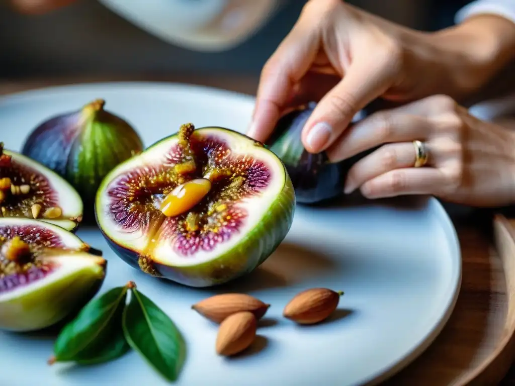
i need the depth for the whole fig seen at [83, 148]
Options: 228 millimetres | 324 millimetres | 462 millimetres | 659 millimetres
324 millimetres
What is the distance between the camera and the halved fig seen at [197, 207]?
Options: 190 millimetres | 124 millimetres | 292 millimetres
292 millimetres
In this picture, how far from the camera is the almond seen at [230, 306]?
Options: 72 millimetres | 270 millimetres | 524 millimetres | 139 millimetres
270 millimetres
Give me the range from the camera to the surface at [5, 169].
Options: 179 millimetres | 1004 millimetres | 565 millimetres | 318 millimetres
318 millimetres
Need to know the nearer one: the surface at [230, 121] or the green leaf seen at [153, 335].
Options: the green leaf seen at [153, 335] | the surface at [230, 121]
the green leaf seen at [153, 335]
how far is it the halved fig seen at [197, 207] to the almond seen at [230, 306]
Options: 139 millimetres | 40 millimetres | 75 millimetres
40 millimetres
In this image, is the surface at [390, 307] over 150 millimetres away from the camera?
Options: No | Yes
Yes
